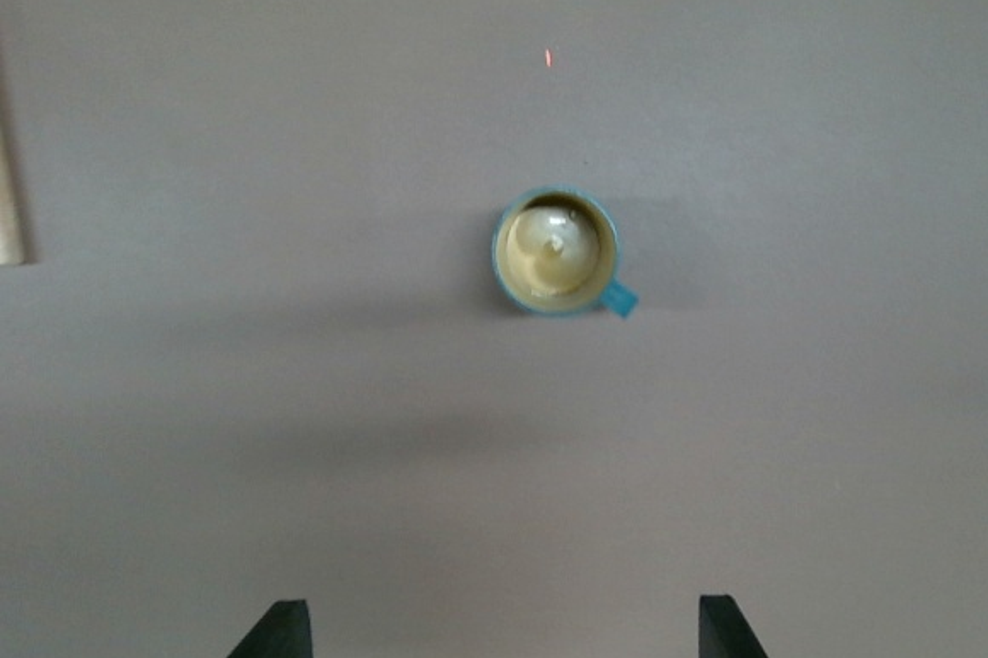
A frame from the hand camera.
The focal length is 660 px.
Input: Lateral shift needed to align the end effector with the cup at <554, 253>? (Unit: m)
Output: 0.02 m right.
Input: Measure how far the cup at <554, 253> sits above or below the gripper's centerline in the wrist view. (Unit: m)
Output: 0.11 m up.
Input: Along the approach axis only, how far from the fingertips to the cup at <554, 253>? (Unit: m)
Output: 0.36 m.
